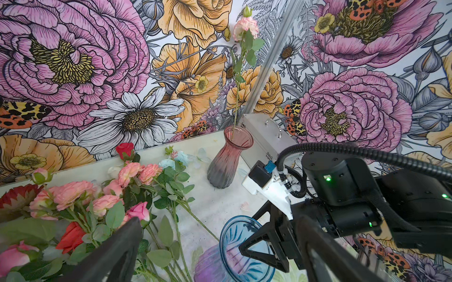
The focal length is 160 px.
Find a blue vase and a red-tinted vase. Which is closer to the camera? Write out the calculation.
Blue vase: pixel (234, 267), depth ≈ 27.9 cm
Red-tinted vase: pixel (222, 169), depth ≈ 54.8 cm
Depths: 27.9 < 54.8
Closer to the camera: blue vase
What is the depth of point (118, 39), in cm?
38.2
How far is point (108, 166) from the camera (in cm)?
52.7
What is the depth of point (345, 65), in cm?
56.3
